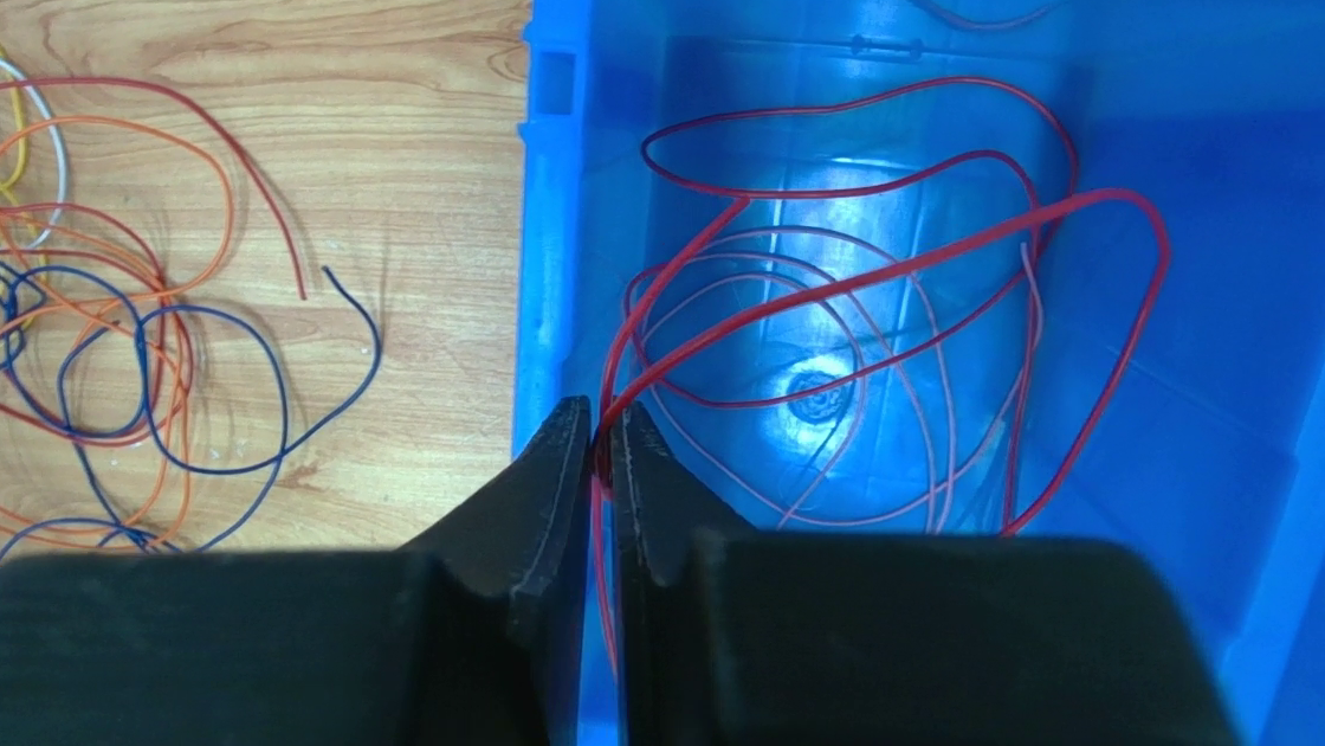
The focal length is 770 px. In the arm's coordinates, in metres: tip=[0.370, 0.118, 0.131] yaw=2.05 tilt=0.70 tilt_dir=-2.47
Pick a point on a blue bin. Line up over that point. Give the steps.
Blue bin: at (562, 172)
Going straight down, the gripper lands at: (651, 317)
Offset right in the picture ~ -0.006 m
Offset up in the picture ~ 0.047 m
Picture right, in the arm's axes = (cos(yaw), sin(yaw)) = (cos(2.05), sin(2.05)) = (-0.461, 0.887)
Picture up, in the arm's axes = (-sin(yaw), cos(yaw)) = (-0.887, -0.461)
Move = offset right * picture right + offset up * picture up = -0.006 * (-0.461, 0.887) + 0.047 * (-0.887, -0.461) = (-0.039, -0.027) m
Target = tip + move = (0.370, 0.118) + (-0.039, -0.027) = (0.331, 0.091) m
Distance to move = sqrt((-0.039)**2 + (-0.027)**2) = 0.047 m
Already lined up (within 0.02 m)? 0.047 >= 0.02, so no
